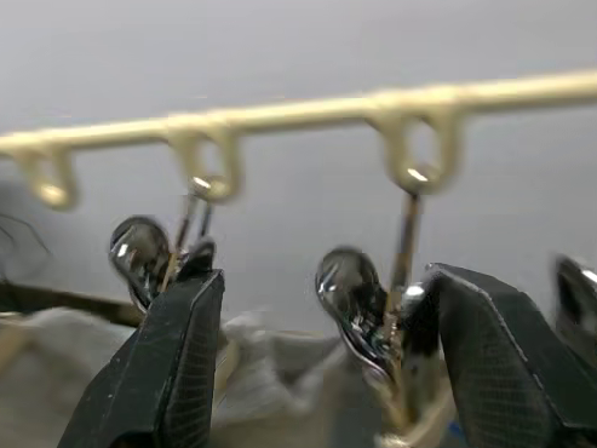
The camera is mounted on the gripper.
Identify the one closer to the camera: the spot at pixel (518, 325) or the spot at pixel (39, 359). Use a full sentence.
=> In the depth comparison of the spot at pixel (518, 325) and the spot at pixel (39, 359), the closer one is the spot at pixel (518, 325).
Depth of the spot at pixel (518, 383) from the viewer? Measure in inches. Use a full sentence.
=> The distance between the lens and the spot at pixel (518, 383) is 2.6 inches.
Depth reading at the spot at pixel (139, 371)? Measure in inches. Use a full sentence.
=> In this image, the depth of the spot at pixel (139, 371) is roughly 2.6 inches.
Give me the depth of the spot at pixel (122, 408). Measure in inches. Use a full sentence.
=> The spot at pixel (122, 408) lies at roughly 2.4 inches from the camera.
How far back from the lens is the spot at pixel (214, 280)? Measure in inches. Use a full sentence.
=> Looking through the camera, the spot at pixel (214, 280) is about 3.7 inches away.
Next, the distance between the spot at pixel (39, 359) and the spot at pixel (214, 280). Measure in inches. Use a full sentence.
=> The spot at pixel (39, 359) and the spot at pixel (214, 280) sit about 4.3 inches from each other.
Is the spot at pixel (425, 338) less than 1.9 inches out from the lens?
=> No.
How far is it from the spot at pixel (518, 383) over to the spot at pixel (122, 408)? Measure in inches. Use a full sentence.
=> From the spot at pixel (518, 383) to the spot at pixel (122, 408) it is 2.1 inches.
